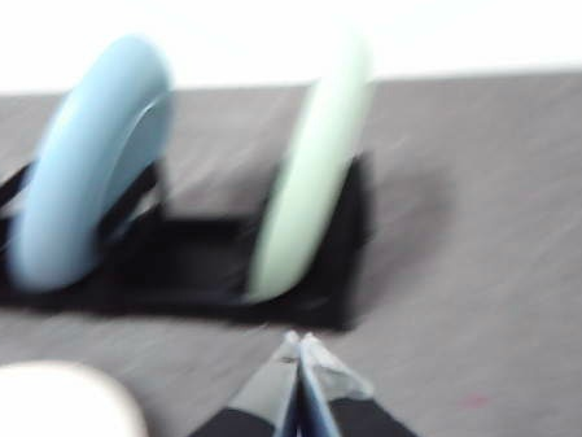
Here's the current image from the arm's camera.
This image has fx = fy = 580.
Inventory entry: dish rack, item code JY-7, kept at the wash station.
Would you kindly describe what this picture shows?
A gripper points towards a grey surface where a light blue plate and a pale green plate stand in a black rack, with part of a white round object at the lower left.
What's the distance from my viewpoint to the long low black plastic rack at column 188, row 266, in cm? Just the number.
48.3
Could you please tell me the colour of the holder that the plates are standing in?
The holder is black.
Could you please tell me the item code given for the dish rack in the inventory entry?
Item code JY-7
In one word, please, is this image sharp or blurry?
Blurry
